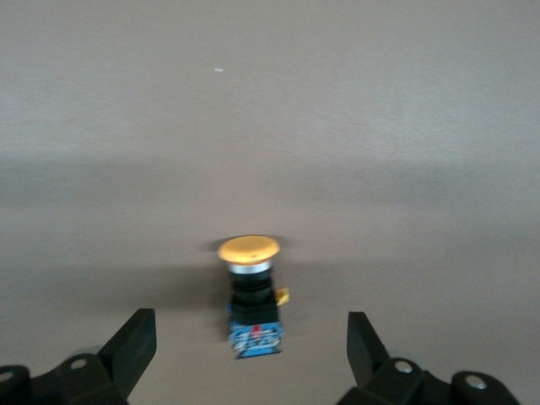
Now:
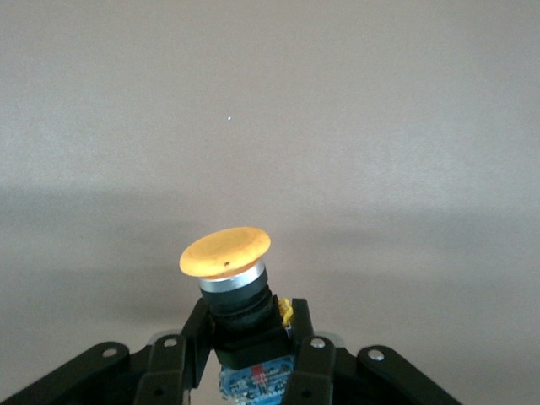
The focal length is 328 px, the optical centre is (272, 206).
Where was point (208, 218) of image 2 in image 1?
[202, 186]
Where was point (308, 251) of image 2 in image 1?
[313, 217]
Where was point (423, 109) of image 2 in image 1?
[439, 52]
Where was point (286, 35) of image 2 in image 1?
out of view
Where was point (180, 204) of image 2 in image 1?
[169, 172]
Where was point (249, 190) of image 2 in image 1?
[246, 153]
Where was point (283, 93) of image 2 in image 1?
[280, 37]
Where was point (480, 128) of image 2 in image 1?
[501, 73]
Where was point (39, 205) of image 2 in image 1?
[6, 180]
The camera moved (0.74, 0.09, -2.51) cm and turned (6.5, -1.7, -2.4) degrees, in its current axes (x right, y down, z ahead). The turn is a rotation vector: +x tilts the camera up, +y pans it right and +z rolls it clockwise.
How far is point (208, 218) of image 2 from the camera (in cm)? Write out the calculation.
Match in image 1: (202, 186)
Lens distortion: small
Corrected for the turn = (202, 186) rotated by (-6.5, 1.7, 2.4) degrees = (212, 221)
Parallax in x = 212 - 208 = 4 px, too small to triangulate
Estimated depth ≈ 25.4 cm
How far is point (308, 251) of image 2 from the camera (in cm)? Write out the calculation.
Match in image 1: (313, 217)
Lens distortion: small
Corrected for the turn = (313, 217) rotated by (-6.5, 1.7, 2.4) degrees = (322, 257)
Parallax in x = 322 - 308 = 14 px
Pixels from centre = 322 - 272 = 50 px
Depth = (focal length * move right - pixels from centre * move ahead) / parallax = (328 * 0.74 - 50 * (-2.51)) / 14 = (242.72 - (-125.5)) / 14 = 368.22 / 14 = 26.3 cm
